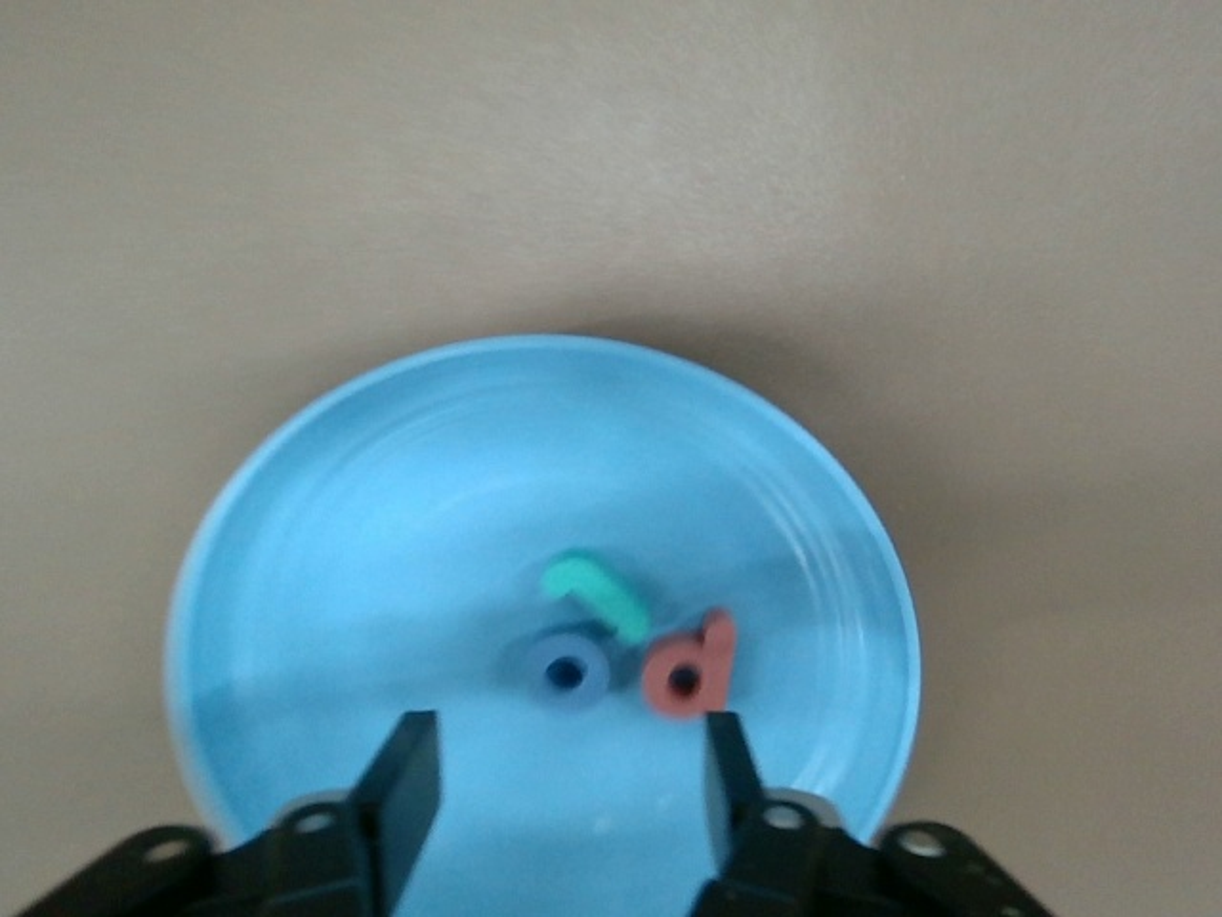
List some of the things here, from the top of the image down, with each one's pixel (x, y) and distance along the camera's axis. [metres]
1. blue plate: [386, 553], 0.197 m
2. green plastic piece: [579, 575], 0.195 m
3. red letter: [684, 675], 0.203 m

